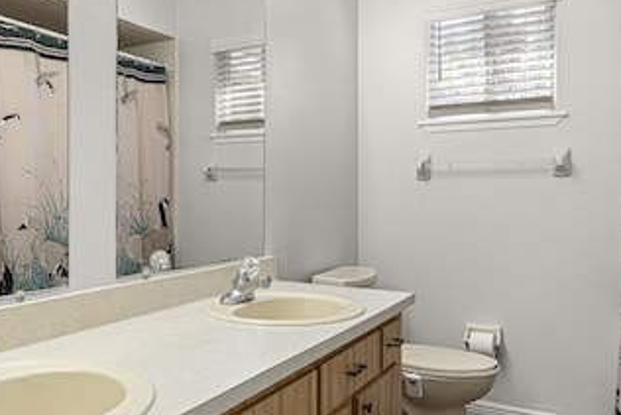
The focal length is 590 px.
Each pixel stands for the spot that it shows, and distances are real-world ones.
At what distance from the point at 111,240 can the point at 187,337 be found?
1.24 ft

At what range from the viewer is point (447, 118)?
9.62 feet

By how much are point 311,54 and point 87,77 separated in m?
1.38

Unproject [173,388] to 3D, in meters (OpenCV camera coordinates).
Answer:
(-0.25, 0.32, 1.05)

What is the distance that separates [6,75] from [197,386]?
2.81 feet

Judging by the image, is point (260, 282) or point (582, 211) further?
point (582, 211)

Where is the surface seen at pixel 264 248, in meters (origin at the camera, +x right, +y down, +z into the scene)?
(-0.19, 0.16, 2.31)

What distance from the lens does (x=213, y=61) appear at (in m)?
2.07

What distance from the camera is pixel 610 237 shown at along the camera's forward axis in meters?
2.65

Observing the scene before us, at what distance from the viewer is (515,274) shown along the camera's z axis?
2.83m

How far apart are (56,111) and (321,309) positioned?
1.03 metres

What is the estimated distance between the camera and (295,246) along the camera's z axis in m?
2.54

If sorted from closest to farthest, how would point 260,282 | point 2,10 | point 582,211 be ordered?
point 2,10 < point 260,282 < point 582,211

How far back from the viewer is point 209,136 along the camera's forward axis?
2.05 metres

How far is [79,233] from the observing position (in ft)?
4.91

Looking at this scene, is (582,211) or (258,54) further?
(582,211)

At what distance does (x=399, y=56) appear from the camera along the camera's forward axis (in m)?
3.05

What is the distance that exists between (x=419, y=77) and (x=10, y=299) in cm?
225

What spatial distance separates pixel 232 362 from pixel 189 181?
88 centimetres

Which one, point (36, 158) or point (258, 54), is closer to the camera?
point (36, 158)

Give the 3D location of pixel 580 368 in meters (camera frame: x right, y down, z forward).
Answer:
(1.19, 0.71, 2.72)

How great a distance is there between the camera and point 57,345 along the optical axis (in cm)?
132

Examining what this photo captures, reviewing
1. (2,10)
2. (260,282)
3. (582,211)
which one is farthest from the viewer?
(582,211)
